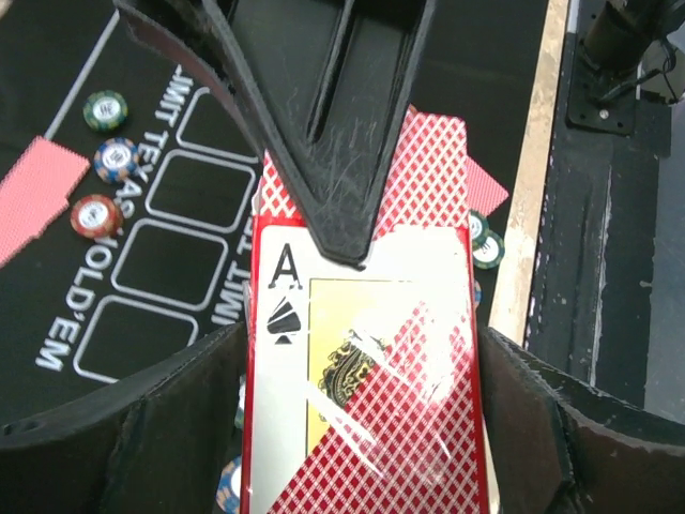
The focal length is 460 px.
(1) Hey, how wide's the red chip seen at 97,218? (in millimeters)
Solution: about 45 mm
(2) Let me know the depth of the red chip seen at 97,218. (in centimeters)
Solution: about 42.0 cm
